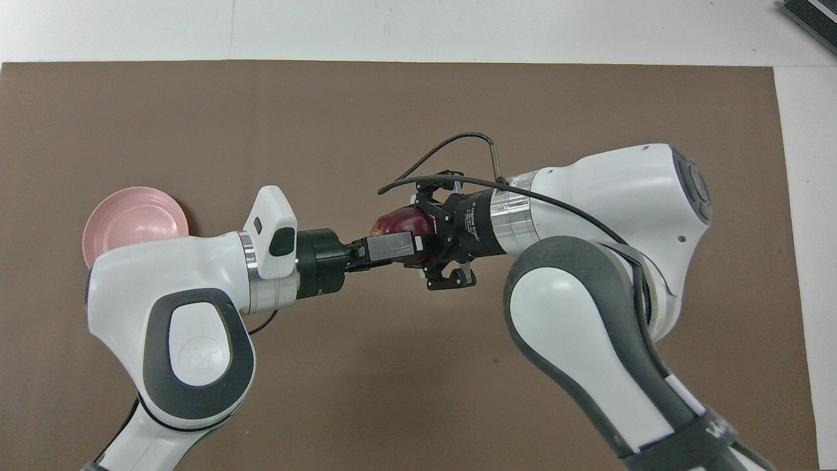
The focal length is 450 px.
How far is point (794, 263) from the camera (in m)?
0.88
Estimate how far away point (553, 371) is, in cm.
32.5
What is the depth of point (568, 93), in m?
0.93
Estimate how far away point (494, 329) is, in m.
0.86
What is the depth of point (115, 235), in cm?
86.7
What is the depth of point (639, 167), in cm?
36.2
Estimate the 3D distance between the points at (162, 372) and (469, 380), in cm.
59.4
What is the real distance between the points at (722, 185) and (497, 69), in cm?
51.0
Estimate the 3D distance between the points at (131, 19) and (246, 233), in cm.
78.8
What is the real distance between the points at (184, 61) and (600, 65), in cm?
86.7
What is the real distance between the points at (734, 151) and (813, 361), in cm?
42.9
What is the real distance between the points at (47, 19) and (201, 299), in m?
0.95
